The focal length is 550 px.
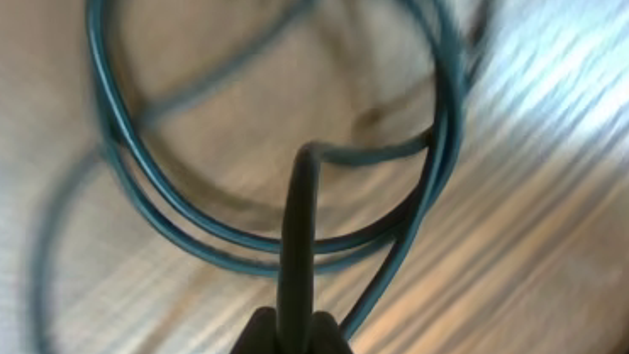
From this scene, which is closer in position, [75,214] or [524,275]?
[75,214]

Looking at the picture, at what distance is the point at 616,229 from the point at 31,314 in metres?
0.265

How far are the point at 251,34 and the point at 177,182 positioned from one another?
0.060m

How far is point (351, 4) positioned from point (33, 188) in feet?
0.434

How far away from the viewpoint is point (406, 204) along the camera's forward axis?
234mm

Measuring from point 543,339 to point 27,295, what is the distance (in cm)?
23.4

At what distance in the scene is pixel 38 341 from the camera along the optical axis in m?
0.198

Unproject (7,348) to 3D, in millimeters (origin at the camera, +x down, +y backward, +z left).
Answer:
(61, -195, 109)

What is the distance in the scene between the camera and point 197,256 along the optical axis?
209mm

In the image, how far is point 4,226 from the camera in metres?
0.185

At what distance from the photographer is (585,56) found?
9.74 inches

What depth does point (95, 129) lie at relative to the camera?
187 mm

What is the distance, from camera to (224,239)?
0.690ft

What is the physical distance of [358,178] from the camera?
224 mm

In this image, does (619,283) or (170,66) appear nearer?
(170,66)

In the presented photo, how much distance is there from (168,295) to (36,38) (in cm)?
10.4

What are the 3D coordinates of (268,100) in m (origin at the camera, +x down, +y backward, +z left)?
(-0.029, -0.205, 0.017)

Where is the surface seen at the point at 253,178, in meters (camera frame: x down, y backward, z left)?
(0.000, -0.210, 0.023)

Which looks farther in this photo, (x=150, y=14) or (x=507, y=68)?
(x=507, y=68)

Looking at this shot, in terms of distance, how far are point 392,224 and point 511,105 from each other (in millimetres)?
74

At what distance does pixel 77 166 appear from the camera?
0.188 metres

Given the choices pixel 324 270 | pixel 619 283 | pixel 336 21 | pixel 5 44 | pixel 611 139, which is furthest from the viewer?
pixel 619 283

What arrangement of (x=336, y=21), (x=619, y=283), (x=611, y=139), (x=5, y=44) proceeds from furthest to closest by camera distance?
(x=619, y=283) > (x=611, y=139) > (x=336, y=21) > (x=5, y=44)
